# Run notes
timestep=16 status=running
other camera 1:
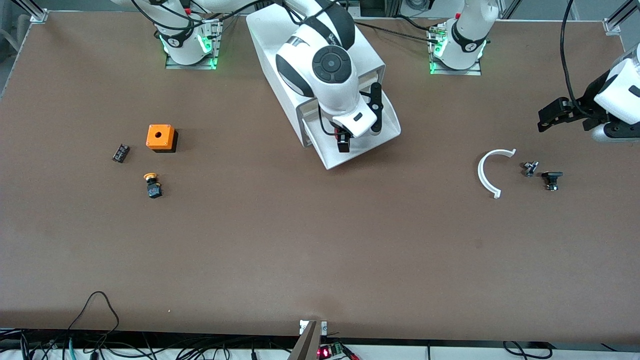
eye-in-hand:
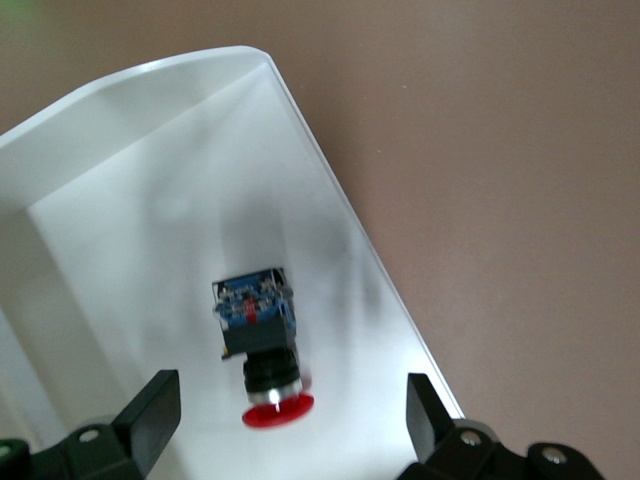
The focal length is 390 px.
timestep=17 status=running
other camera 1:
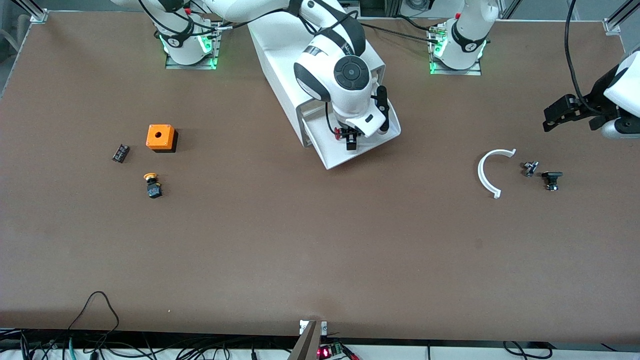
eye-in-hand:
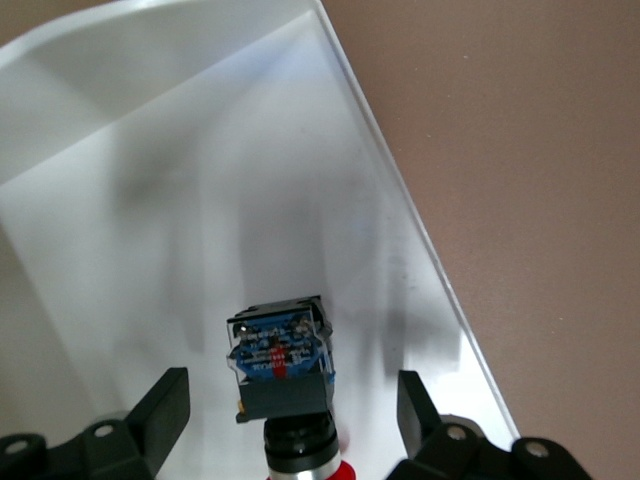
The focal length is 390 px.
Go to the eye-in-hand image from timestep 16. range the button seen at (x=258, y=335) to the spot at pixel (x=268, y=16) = 32.2 cm
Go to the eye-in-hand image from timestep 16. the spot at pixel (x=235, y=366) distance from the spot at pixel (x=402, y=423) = 9.9 cm
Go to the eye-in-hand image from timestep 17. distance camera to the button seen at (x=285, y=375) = 14.0 cm
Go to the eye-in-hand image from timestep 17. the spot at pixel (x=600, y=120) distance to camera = 27.9 cm
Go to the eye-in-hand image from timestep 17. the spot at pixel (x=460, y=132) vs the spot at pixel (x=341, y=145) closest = The spot at pixel (x=341, y=145)
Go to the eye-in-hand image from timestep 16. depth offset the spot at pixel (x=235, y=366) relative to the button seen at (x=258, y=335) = 3.1 cm
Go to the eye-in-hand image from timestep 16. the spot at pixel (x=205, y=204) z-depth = 22.8 cm
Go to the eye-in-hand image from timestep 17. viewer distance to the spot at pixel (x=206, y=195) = 17.1 cm
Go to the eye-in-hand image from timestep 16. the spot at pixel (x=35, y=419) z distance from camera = 21.6 cm
